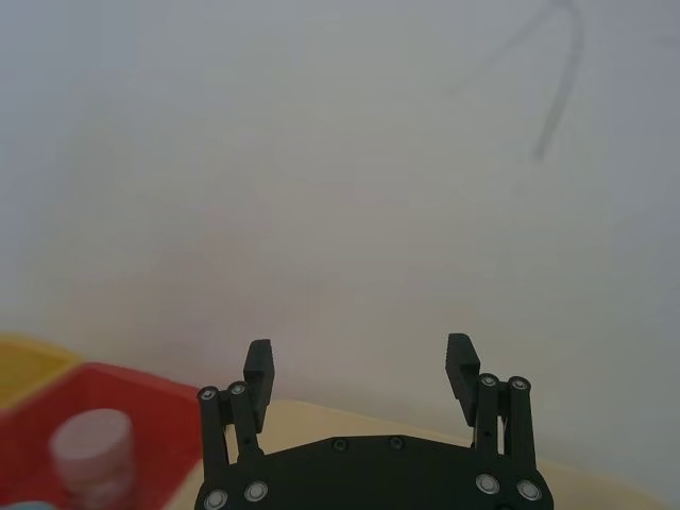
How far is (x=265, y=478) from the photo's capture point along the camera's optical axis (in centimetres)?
10.4

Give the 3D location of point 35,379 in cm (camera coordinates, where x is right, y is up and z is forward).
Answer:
(-28.3, -11.8, 39.2)

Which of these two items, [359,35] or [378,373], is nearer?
[359,35]

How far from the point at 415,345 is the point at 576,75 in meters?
0.22

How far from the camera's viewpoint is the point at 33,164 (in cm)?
40.0

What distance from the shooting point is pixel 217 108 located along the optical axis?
308mm

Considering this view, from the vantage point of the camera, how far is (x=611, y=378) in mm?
295

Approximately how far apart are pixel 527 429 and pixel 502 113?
0.18 m

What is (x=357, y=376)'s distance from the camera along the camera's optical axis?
380 millimetres

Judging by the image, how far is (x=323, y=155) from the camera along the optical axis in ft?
0.98

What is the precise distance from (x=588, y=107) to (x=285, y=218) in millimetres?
214

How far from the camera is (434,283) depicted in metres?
0.31

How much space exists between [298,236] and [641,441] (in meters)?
0.30

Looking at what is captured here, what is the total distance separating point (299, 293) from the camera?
0.36m

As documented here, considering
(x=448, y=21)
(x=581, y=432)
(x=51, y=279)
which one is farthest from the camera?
(x=51, y=279)

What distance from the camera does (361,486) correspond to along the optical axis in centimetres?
10.1

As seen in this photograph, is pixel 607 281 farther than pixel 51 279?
No

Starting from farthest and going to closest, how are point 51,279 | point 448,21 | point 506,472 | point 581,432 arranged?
1. point 51,279
2. point 581,432
3. point 448,21
4. point 506,472

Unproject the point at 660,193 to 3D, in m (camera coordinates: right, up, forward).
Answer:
(0.186, 0.035, 0.236)

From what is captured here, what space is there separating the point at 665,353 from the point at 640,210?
10.4cm

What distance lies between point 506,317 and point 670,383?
0.11m

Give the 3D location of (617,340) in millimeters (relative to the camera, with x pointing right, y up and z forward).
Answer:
(192, -58, 282)

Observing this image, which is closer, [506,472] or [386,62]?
[506,472]
